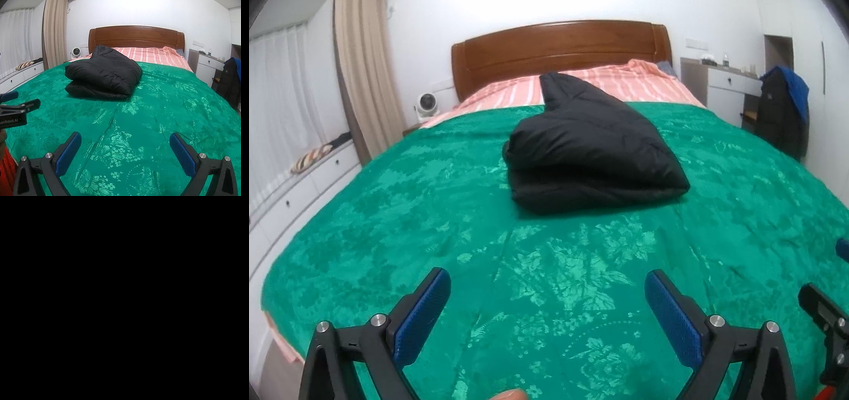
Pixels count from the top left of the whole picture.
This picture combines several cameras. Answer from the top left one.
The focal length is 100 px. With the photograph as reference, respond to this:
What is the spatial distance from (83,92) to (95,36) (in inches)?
80.37

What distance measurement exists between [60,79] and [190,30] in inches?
89.30

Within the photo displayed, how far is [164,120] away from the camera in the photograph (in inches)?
10.62

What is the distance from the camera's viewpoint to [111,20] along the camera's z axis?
5.607 ft

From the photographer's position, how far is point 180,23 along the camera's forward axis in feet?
4.443

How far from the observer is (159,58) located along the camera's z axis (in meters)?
1.419

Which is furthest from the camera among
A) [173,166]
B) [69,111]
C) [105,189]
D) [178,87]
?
[178,87]

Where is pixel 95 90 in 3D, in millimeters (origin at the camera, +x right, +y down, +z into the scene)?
(-88, -27, 368)

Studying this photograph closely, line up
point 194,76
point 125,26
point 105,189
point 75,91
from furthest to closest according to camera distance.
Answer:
1. point 125,26
2. point 194,76
3. point 75,91
4. point 105,189

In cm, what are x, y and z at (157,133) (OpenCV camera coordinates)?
(8.9, 8.5, 22.9)

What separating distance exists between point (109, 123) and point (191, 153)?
0.219 metres

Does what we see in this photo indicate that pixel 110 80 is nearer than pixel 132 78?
Yes

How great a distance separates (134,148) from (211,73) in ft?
6.258

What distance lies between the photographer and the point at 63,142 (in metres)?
0.202

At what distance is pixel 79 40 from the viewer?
6.922 feet

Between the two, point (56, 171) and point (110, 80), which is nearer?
point (56, 171)

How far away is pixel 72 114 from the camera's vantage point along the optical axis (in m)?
0.293

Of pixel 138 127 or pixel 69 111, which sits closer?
pixel 138 127

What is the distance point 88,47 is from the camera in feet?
7.038

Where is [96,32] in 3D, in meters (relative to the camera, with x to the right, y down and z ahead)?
(-0.518, -1.396, 1.869)

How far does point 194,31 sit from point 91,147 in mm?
2371

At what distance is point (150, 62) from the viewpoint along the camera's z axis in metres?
1.298

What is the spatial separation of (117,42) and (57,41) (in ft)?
5.095
